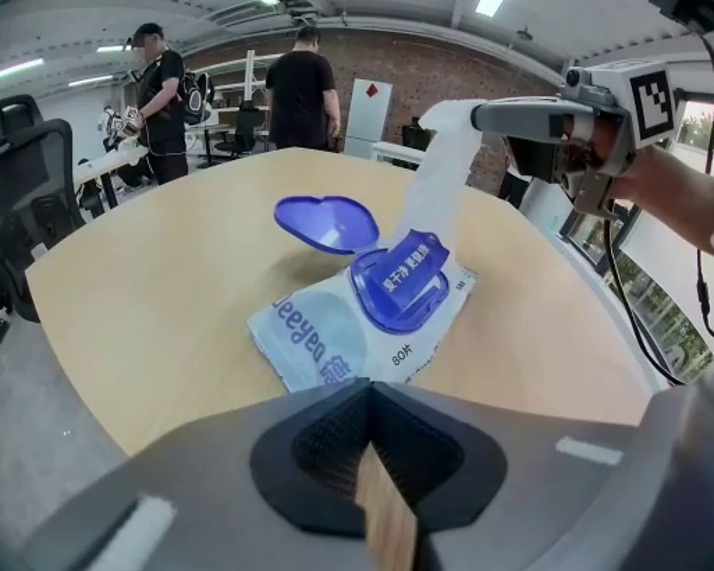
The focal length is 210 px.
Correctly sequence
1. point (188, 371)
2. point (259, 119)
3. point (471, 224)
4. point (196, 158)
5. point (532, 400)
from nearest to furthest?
point (188, 371) → point (532, 400) → point (471, 224) → point (259, 119) → point (196, 158)

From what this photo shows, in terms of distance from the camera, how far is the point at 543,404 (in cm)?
15.7

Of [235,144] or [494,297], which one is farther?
[235,144]

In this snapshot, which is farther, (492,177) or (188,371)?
(492,177)

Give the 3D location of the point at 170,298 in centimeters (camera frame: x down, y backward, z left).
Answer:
(1.4, -17.9, 19.3)

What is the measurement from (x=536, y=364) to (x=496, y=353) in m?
0.063

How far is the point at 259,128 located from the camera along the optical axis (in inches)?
125.87

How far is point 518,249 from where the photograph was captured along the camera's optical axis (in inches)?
16.20

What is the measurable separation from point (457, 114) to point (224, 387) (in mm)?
297

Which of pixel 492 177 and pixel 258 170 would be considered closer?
pixel 258 170

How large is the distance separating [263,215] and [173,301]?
204 millimetres

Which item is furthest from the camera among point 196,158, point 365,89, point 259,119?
point 196,158

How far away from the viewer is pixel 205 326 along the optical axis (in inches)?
6.60

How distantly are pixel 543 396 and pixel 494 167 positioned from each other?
14.024ft

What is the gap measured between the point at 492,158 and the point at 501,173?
338 mm

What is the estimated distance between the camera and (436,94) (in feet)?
8.513

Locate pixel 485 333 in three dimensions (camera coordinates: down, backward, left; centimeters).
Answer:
(5.7, -21.9, -14.9)

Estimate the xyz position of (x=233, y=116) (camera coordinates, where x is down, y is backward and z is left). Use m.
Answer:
(-3.222, -3.053, 2.404)

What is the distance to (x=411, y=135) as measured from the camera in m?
2.549

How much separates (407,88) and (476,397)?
424.8cm

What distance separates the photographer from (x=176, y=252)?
229 millimetres

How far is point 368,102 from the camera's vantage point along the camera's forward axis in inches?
97.37

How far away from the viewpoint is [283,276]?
0.759ft
